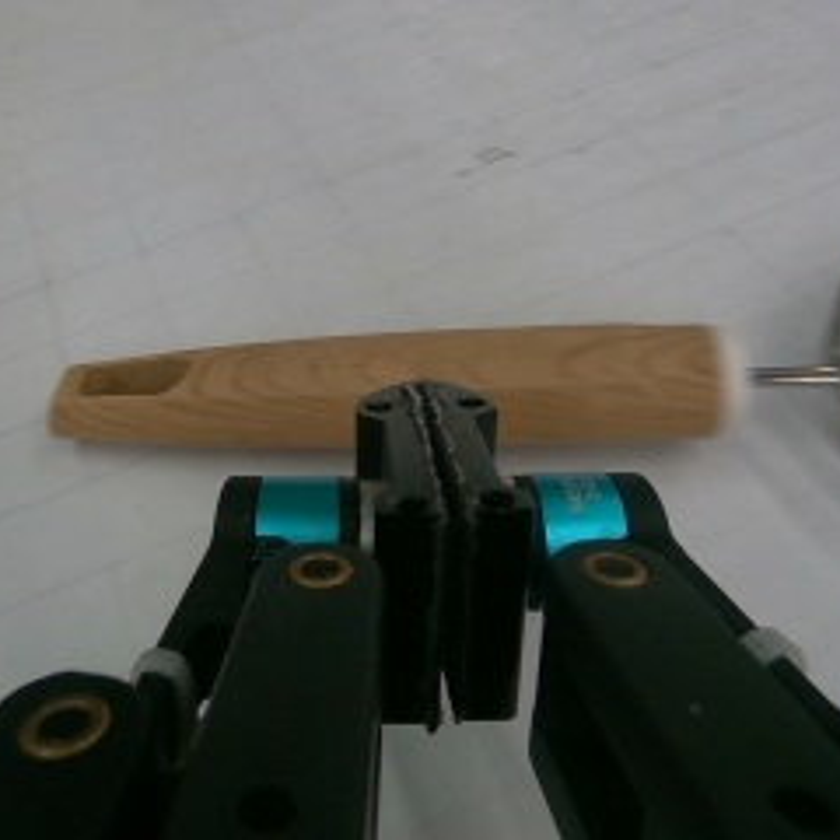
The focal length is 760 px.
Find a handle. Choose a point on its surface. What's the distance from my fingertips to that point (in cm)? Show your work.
Where the fingertips would meet: pixel (398, 463), depth: about 11.2 cm
Handle: pixel (582, 383), depth: about 12.6 cm
Forward = object depth - fingertip depth = 12.6 - 11.2 = 1.4 cm
Right of the fingertips: about 3.2 cm
Down from the fingertips: about -1.2 cm
Distance = sqrt(forward^2 + right^2 + down^2) = sqrt(1.4^2 + 3.2^2 + (-1.2)^2) = 3.7 cm
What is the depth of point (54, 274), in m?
0.183
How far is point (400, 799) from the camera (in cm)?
10.8
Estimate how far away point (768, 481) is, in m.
0.128
